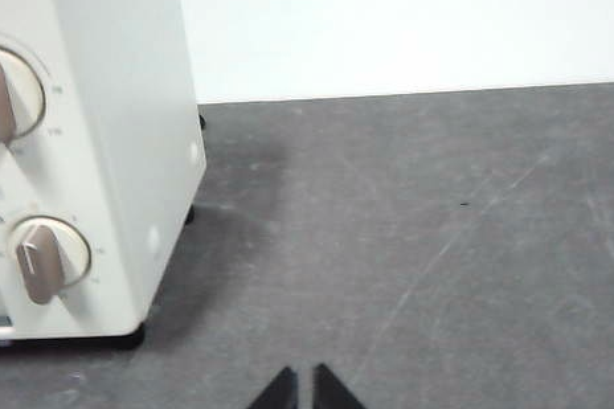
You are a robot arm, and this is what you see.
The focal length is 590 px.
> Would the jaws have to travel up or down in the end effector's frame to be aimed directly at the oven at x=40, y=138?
up
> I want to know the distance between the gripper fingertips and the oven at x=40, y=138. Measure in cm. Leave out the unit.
18.1
